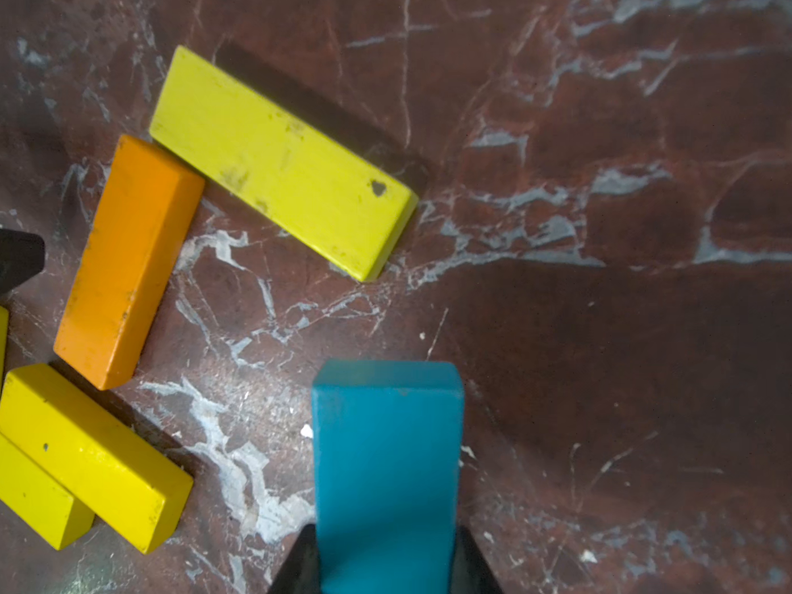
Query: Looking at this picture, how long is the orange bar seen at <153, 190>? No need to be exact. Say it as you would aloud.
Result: Nine centimetres
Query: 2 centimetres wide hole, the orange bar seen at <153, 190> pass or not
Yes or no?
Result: No
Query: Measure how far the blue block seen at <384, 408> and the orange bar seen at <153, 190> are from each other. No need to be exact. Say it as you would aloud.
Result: Eleven centimetres
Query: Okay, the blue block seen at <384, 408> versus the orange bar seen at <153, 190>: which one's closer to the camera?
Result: The blue block
